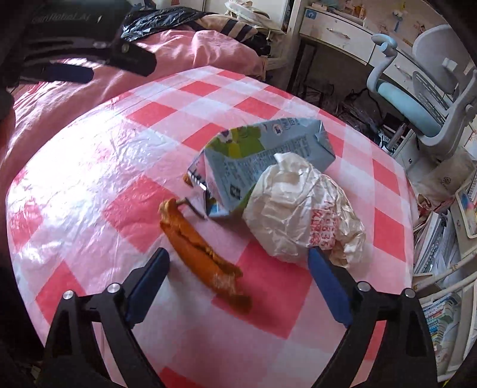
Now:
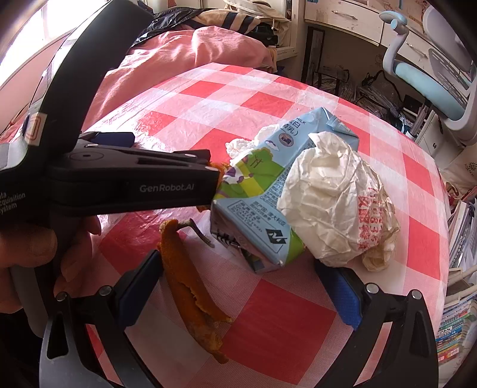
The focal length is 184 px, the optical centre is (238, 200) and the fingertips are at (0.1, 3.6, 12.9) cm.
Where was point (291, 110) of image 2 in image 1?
[277, 115]
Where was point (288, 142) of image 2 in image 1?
[277, 132]
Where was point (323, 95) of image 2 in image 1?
[306, 105]
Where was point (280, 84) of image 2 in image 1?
[268, 92]
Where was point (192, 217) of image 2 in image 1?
[186, 195]
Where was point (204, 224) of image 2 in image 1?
[196, 202]
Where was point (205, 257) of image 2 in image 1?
[200, 226]
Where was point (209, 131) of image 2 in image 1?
[206, 124]
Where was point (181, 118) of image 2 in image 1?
[181, 111]
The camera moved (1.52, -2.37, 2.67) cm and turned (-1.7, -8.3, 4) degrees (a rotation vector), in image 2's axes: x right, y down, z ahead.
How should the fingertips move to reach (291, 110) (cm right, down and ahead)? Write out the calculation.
Same point in image 1: (277, 115)
Lens distortion: too large to triangulate
Estimated depth ≈ 20.5 cm
Right of the camera ≈ 6.7 cm
Down from the camera ≈ -11.4 cm
From the fingertips = (right, down, depth) - fingertips = (6.7, -11.4, 20.5) - (0.1, 3.6, 12.9) = (6.6, -15.0, 7.6) cm
Between the fingers? no
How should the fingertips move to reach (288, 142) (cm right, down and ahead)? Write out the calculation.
Same point in image 1: (277, 132)
Lens distortion: too large to triangulate
Estimated depth ≈ 11.2 cm
Right of the camera ≈ 3.2 cm
Down from the camera ≈ -3.8 cm
From the fingertips = (right, down, depth) - fingertips = (3.2, -3.8, 11.2) - (0.1, 3.6, 12.9) = (3.1, -7.4, -1.7) cm
Between the fingers? no
